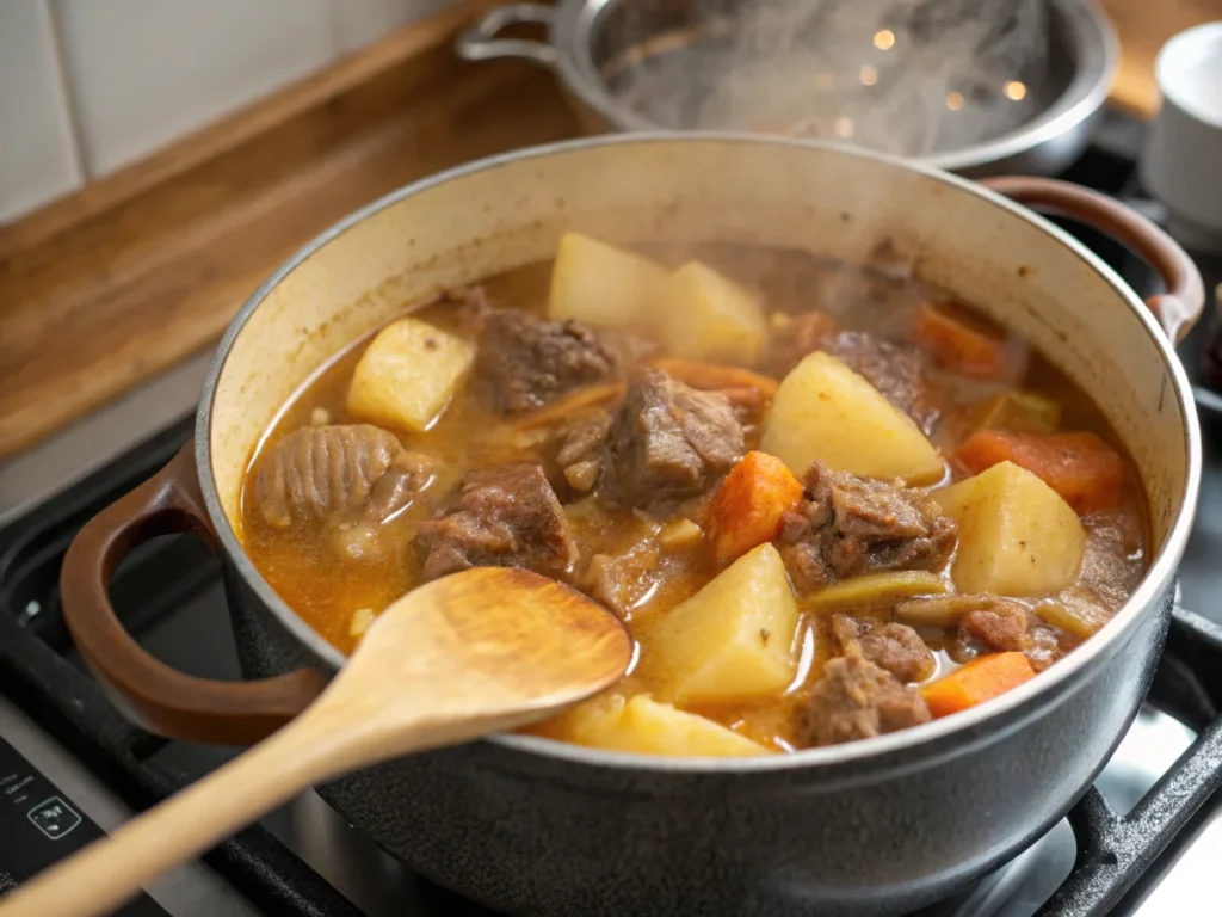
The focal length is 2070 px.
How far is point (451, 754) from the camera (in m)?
0.465
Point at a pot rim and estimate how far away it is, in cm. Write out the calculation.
Position in the image: (760, 762)
Endpoints: (203, 410), (1185, 542)
Size in pixels = sqrt((1185 - 203)^2 + (542 - 410)^2) = 991 px
True size ≈ 23.3 cm
Depth = focal length * true size / size in pixels = 2070 * 23.3 / 991 = 48.7 cm
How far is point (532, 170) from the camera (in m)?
0.651
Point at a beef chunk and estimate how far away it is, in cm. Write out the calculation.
Position in the image: (338, 475)
Endpoints: (254, 486), (429, 465)
Size in pixels = sqrt((429 - 254)^2 + (486 - 465)^2) = 176 px
True size ≈ 5.1 cm
Depth = focal length * true size / size in pixels = 2070 * 5.1 / 176 = 60.0 cm
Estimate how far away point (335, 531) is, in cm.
59.0
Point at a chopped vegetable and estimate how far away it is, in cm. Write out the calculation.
Position in the image: (653, 728)
Endpoints: (567, 717), (767, 751)
Size in pixels = sqrt((767 - 567)^2 + (751 - 717)^2) = 203 px
True size ≈ 5.0 cm
Depth = focal length * true size / size in pixels = 2070 * 5.0 / 203 = 51.0 cm
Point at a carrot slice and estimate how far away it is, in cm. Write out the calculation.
Position in the image: (1055, 463)
Endpoints: (963, 442), (1123, 480)
Size in pixels = sqrt((1123 - 963)^2 + (480 - 442)^2) = 164 px
True size ≈ 4.8 cm
Depth = focal length * true size / size in pixels = 2070 * 4.8 / 164 = 60.6 cm
